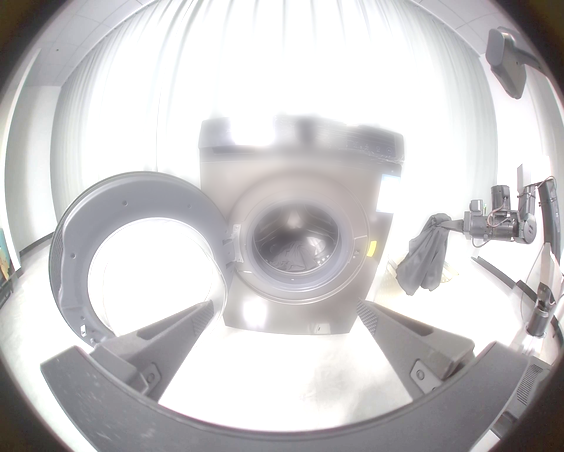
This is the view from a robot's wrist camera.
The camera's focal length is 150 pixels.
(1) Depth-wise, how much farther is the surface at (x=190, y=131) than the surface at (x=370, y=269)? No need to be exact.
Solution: Measured from the camera, the surface at (x=190, y=131) sits behind the surface at (x=370, y=269) by 34 cm.
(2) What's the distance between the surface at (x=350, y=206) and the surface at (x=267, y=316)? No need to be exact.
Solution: The real-world distance between the surface at (x=350, y=206) and the surface at (x=267, y=316) is approximately 54 cm.
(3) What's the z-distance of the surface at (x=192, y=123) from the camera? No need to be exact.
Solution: Measured from the camera, the surface at (x=192, y=123) is 80 cm away.
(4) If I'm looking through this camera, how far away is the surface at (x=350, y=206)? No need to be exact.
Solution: The range from the camera to the surface at (x=350, y=206) is 42 cm.
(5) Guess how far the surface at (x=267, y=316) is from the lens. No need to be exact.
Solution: As far as I can tell, the surface at (x=267, y=316) is 59 cm from the camera.
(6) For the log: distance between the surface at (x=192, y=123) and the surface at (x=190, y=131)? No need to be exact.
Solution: Taking depth into account, the surface at (x=192, y=123) and the surface at (x=190, y=131) are 5 cm apart.
